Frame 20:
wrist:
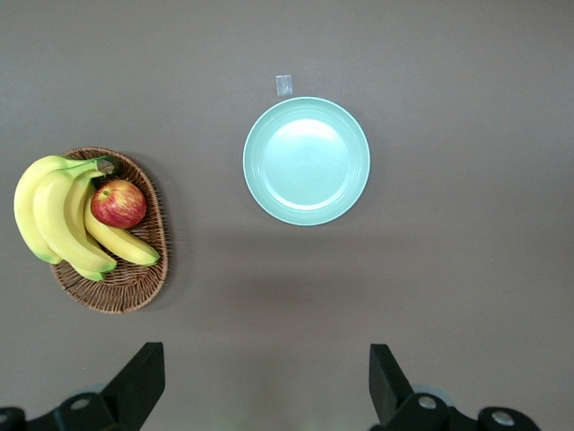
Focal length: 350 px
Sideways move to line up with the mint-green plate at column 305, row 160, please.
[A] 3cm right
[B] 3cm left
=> A
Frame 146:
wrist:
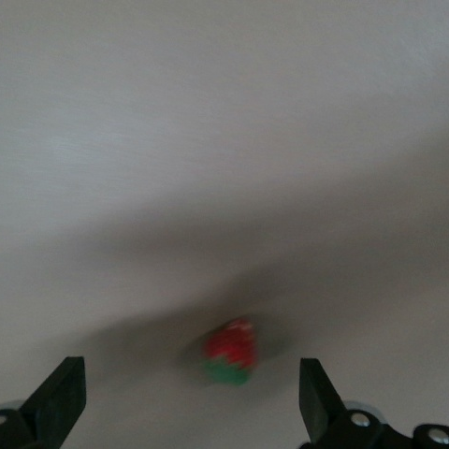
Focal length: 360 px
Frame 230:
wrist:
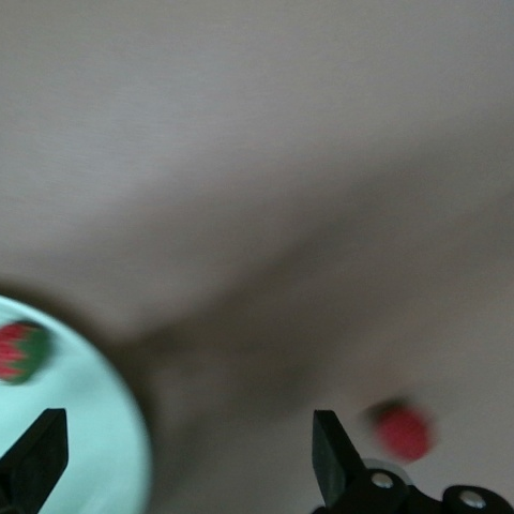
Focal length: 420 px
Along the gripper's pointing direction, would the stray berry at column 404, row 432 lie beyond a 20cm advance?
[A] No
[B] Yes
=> A
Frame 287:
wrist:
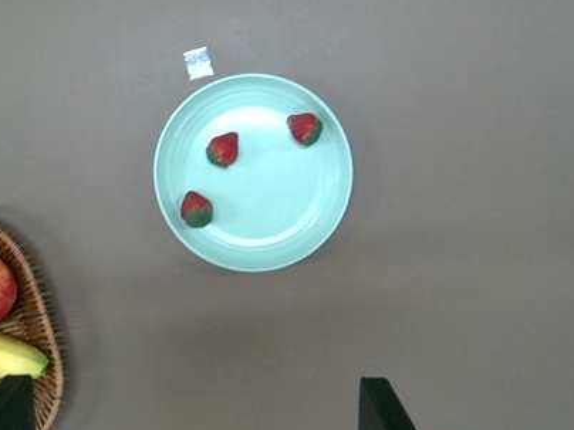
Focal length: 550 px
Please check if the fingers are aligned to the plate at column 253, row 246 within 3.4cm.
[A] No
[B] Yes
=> A
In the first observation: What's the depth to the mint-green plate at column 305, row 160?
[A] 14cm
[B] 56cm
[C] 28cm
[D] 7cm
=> B
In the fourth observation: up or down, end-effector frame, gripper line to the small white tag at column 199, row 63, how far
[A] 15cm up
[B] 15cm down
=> A
